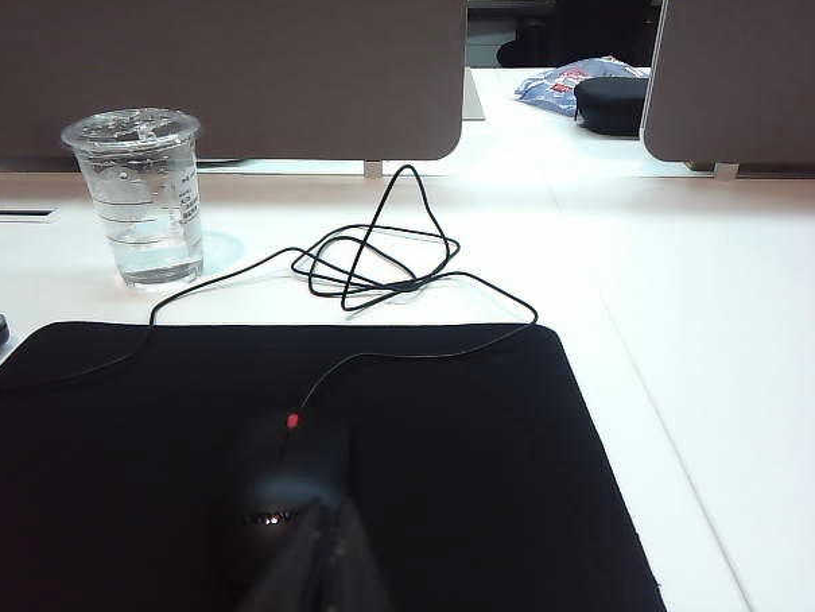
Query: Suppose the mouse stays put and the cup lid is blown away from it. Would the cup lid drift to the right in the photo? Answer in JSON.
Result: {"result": "no"}
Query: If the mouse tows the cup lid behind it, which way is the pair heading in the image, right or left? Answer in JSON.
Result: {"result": "right"}
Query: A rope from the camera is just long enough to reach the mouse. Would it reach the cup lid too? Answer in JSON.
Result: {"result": "no"}
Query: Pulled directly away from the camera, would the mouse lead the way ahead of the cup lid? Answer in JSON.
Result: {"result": "no"}
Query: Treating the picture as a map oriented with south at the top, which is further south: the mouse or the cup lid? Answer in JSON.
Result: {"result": "the cup lid"}
